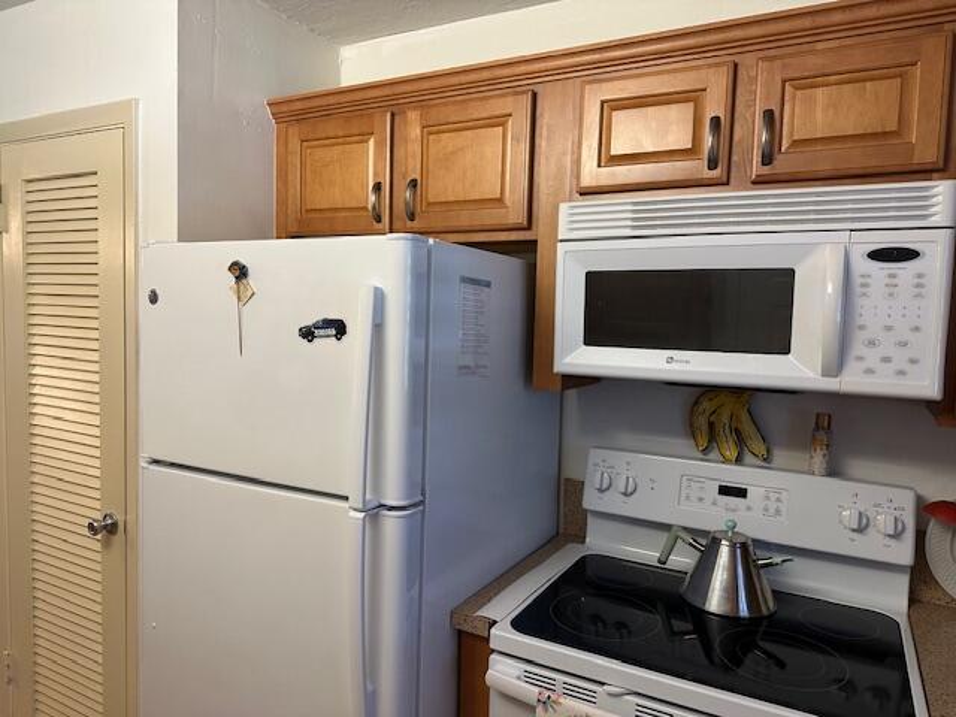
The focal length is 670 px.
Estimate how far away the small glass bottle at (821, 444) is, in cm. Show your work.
Endpoints: (823, 411), (817, 475)
Physical span ~ 15.5 cm
Span in pixels = sqrt((823 - 817)**2 + (475 - 411)**2) = 64 px
Depth = focal length * physical span / span in pixels = 670 * 15.5 / 64 = 162.3 cm
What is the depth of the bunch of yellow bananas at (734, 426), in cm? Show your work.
Endpoints: (689, 427), (759, 427)
Physical span ~ 18.2 cm
Span in pixels = 759 - 689 = 70 px
Depth = focal length * physical span / span in pixels = 670 * 18.2 / 70 = 174.2 cm
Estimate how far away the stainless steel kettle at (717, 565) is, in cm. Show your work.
Endpoints: (657, 560), (792, 560)
Physical span ~ 29.5 cm
Span in pixels = 792 - 657 = 135 px
Depth = focal length * physical span / span in pixels = 670 * 29.5 / 135 = 146.4 cm
